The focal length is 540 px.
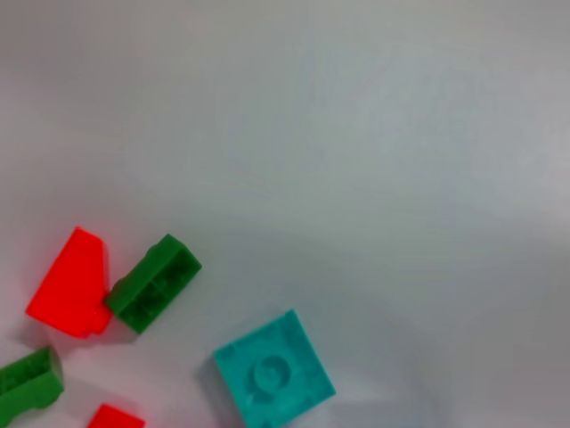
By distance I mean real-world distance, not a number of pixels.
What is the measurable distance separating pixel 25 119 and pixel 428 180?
15.4cm

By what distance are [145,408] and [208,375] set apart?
0.076ft

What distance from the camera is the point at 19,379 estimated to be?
0.568 ft

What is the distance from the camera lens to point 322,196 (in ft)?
0.687

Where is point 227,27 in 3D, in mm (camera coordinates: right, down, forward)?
(-21, -76, 218)

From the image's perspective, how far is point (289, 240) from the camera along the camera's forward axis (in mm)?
204

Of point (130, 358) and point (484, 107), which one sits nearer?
point (130, 358)

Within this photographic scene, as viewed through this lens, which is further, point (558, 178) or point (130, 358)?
point (558, 178)

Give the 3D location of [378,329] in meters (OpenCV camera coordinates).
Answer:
(0.037, 0.042, 0.201)

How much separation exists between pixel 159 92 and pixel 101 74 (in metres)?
0.022

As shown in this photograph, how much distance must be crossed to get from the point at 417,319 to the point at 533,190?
0.073 meters

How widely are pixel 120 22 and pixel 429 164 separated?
0.133m

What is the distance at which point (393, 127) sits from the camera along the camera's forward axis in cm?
22.0

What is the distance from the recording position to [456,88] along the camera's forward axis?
0.746 ft

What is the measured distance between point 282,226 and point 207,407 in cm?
6.9

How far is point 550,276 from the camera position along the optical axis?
0.215 meters

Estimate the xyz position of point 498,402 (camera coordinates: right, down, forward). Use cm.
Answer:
(8.0, 6.8, 20.1)

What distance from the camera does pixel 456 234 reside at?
0.213m

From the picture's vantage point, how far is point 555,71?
23.6cm

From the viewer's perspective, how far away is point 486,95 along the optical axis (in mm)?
229
